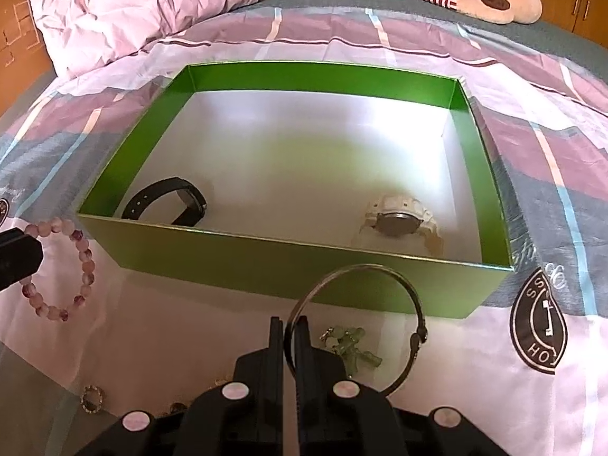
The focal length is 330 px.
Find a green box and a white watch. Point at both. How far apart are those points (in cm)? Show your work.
Green box: pixel (230, 260), depth ≈ 19.1 cm
White watch: pixel (394, 215), depth ≈ 21.1 cm
Gap across the image ≈ 10.9 cm
Depth gap = 21.1 - 19.1 = 2.0 cm
Total distance = √(gap across the image² + depth gap²) = √(10.9² + 2.0²) = 11.1 cm
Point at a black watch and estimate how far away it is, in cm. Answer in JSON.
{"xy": [191, 196], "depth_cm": 24.4}
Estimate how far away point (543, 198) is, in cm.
25.5
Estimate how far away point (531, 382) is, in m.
0.164
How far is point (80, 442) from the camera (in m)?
0.166
